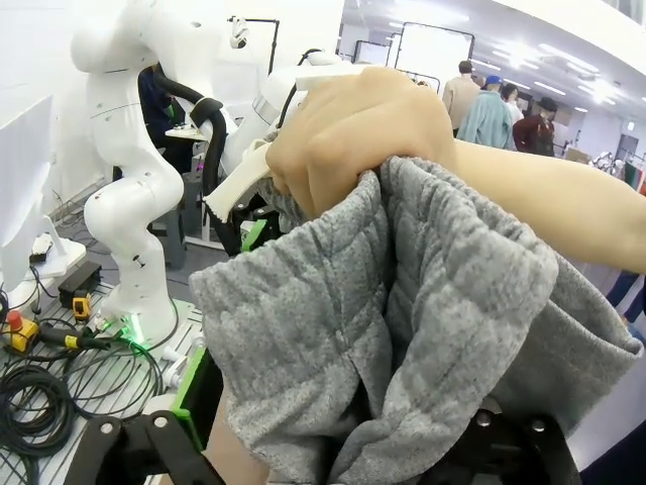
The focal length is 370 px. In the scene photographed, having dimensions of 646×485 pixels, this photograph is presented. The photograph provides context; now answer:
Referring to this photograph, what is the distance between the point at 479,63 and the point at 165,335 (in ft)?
19.981

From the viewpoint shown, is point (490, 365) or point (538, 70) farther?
point (538, 70)

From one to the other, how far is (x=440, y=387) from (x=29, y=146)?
1.040m

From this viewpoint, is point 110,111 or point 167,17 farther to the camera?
point 110,111

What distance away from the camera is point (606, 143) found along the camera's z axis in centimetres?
483.2

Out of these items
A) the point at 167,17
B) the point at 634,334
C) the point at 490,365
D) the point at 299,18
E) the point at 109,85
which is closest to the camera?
the point at 490,365

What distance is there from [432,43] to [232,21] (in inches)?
107.22

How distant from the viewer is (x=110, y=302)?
74.9 cm

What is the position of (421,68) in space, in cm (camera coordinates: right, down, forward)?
(116.4, -221.6, 389.6)

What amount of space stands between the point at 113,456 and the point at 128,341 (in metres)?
0.784

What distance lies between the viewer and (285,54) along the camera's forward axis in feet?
11.255

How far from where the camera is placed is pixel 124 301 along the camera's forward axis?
73.0 cm

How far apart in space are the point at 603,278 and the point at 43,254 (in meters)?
4.665

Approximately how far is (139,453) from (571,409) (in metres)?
0.126

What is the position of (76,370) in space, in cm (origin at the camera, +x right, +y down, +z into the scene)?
(-54.7, 25.8, 64.5)

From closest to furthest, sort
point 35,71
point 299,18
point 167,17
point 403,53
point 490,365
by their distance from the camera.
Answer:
point 490,365
point 167,17
point 35,71
point 299,18
point 403,53

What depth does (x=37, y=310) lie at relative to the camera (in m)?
0.738

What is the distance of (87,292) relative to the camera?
2.629ft

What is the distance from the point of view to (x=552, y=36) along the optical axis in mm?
3615

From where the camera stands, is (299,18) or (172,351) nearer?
(172,351)

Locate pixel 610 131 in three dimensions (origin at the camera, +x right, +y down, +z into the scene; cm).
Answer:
(501.2, -212.3, 473.5)

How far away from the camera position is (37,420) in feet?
1.634

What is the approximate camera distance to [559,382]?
0.085 m
